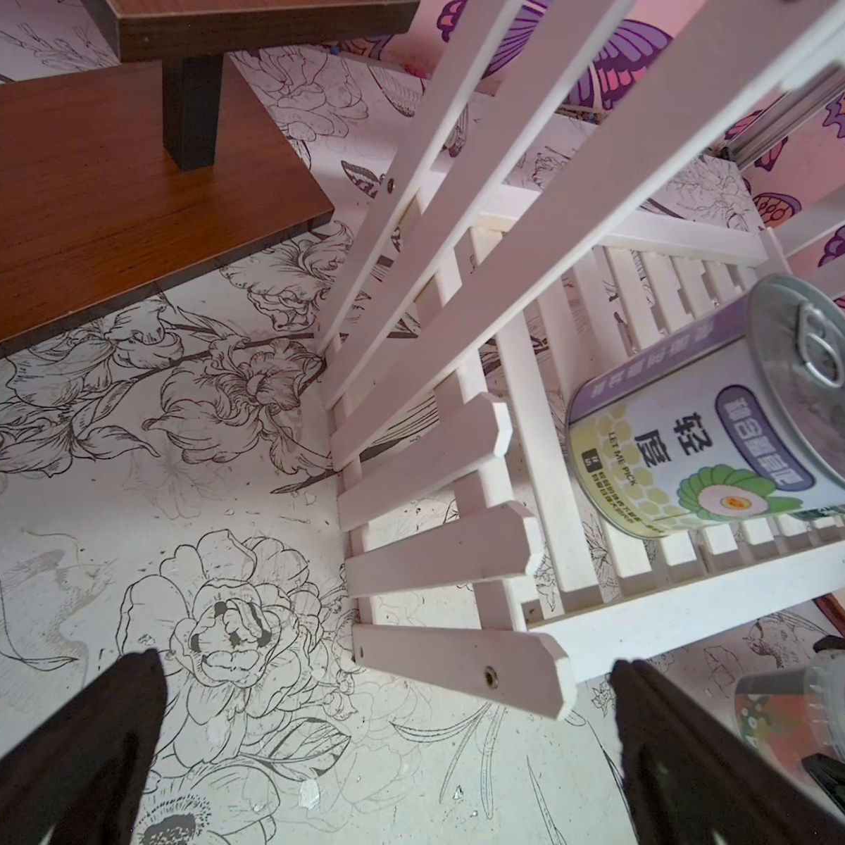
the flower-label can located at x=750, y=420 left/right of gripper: Right.
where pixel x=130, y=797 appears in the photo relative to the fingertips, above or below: Below.
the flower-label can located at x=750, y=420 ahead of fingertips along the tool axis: 67 mm.
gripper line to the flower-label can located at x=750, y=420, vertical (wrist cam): 21 mm up.
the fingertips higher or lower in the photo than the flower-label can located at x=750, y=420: Lower.
